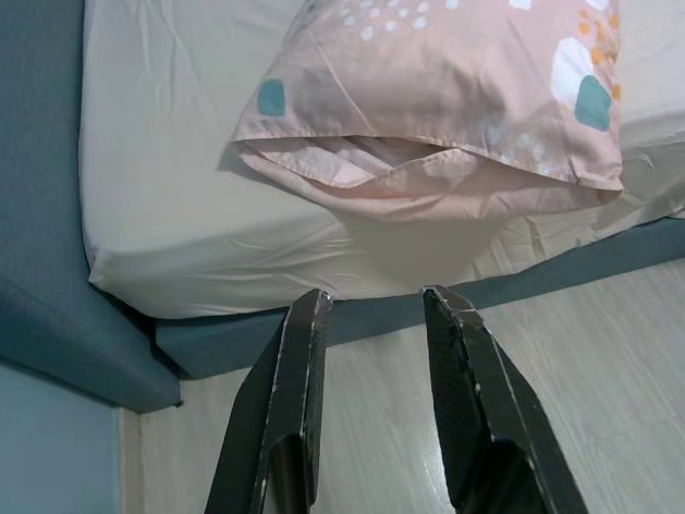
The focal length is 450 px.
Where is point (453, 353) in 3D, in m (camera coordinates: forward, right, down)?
(0.084, 0.022, 0.019)

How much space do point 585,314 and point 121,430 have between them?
2.982 feet

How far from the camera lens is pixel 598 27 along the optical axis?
0.46 m

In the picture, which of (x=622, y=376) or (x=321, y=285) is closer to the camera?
(x=321, y=285)

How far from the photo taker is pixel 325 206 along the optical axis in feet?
1.68

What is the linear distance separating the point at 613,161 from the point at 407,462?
58.2cm

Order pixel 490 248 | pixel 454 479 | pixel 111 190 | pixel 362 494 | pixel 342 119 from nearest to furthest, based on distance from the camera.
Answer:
pixel 454 479, pixel 342 119, pixel 111 190, pixel 490 248, pixel 362 494

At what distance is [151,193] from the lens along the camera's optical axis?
1.793ft

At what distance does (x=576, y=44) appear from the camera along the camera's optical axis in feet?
1.42

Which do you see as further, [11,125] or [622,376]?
[622,376]

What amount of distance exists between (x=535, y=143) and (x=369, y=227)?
20.3 centimetres

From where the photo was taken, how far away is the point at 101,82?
2.145 feet

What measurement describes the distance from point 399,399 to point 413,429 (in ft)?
0.19

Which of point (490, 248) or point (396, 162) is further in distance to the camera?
point (490, 248)

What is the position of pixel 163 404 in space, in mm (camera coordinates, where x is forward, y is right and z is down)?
(790, -322, 267)

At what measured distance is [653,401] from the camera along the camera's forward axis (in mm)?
818

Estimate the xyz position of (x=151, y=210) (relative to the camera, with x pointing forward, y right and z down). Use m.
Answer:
(0.534, -0.233, -0.057)

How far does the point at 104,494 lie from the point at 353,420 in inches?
16.00

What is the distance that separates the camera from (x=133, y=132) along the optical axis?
600 mm

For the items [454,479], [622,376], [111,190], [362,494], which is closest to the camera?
[454,479]

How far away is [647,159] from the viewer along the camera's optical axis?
1.851 ft

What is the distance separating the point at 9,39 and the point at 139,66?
0.20 m

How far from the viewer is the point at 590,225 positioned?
690 mm
